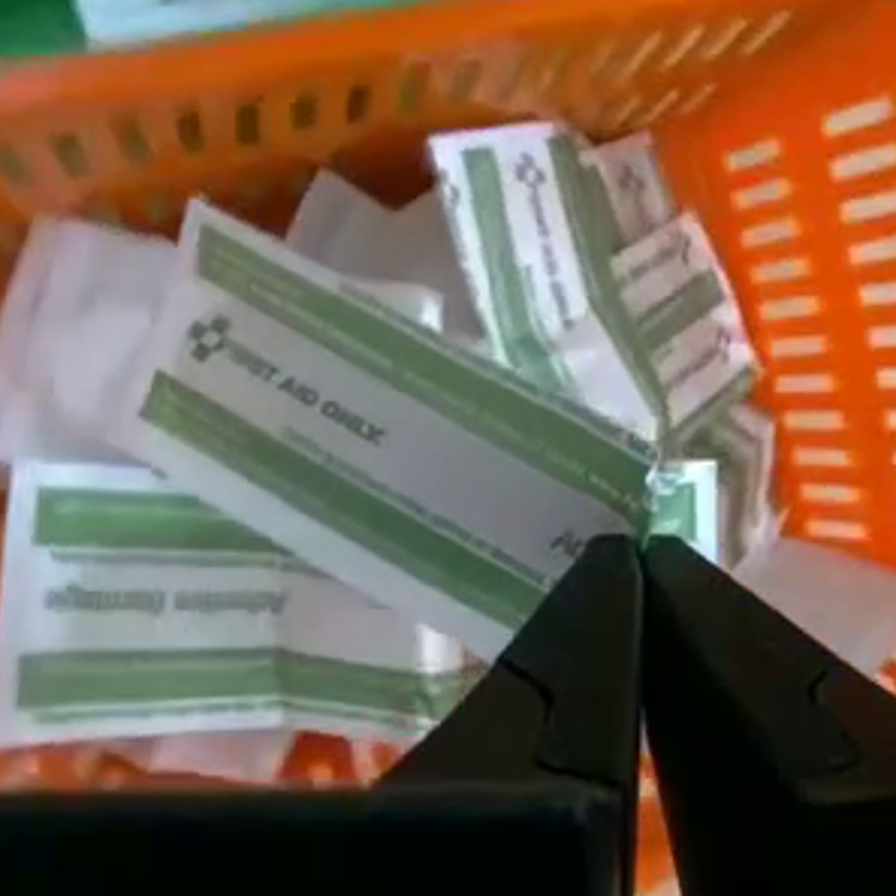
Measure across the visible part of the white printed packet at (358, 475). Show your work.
Real size ≈ 3.2 cm
Endpoints: (313, 559), (433, 336)
Size in pixels = sqrt((433 - 313)^2 + (559 - 336)^2) = 253 px
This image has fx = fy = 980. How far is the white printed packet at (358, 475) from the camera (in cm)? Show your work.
Depth = focal length * real size / size in pixels = 980 * 3.2 / 253 = 12.4 cm
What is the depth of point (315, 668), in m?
0.134
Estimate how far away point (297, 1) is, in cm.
14.6
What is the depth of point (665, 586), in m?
0.090
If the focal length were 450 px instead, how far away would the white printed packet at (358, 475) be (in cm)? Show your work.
Depth = focal length * real size / size in pixels = 450 * 3.2 / 253 = 5.7 cm
